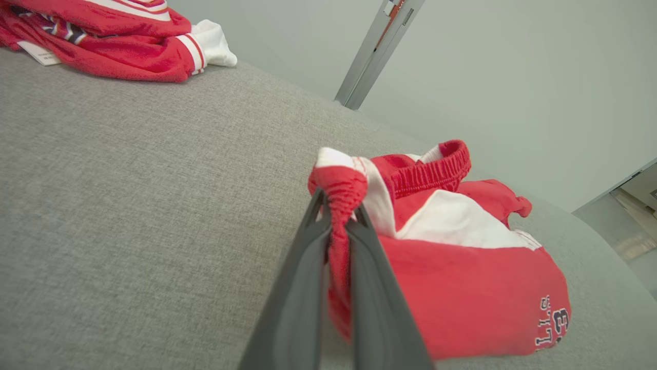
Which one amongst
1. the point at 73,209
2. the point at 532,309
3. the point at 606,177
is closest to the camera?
the point at 73,209

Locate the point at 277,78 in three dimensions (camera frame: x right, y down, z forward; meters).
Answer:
(-0.067, -0.130, 0.334)

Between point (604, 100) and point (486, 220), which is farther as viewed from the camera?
point (604, 100)

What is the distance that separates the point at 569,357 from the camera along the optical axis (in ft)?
0.656

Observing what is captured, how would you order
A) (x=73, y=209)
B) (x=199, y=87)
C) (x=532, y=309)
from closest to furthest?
1. (x=73, y=209)
2. (x=532, y=309)
3. (x=199, y=87)

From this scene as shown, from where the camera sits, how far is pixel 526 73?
60.3 cm

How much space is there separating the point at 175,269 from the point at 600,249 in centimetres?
66.0

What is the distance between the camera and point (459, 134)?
2.363 feet

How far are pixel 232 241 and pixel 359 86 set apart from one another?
1.925 feet

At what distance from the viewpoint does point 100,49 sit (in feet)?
0.624

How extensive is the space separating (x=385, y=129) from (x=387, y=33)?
0.331 metres

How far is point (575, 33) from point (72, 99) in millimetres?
871

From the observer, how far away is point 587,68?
0.584 metres

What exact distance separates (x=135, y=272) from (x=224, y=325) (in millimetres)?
50

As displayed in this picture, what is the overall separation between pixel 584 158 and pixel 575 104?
0.740 feet

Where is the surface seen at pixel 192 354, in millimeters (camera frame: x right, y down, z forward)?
(-60, 79, 107)

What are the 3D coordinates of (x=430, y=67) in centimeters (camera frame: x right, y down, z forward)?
(25.0, -26.7, 60.7)

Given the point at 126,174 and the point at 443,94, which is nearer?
the point at 126,174

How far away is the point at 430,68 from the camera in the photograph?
23.94 inches

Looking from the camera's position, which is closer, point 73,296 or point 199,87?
point 73,296

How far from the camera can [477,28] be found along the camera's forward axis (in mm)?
546

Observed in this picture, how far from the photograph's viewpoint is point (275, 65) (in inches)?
24.48

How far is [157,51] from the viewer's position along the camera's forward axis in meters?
0.221
